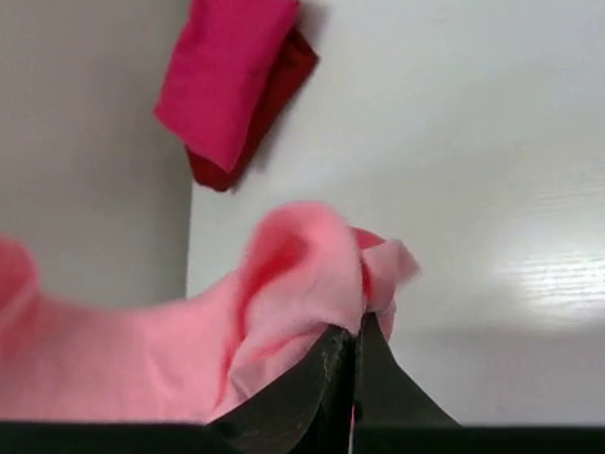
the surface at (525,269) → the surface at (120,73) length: 0.70 metres.
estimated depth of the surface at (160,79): 0.96 metres.
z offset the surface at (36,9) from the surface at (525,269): 0.41 metres.
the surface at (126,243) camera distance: 0.91 metres.
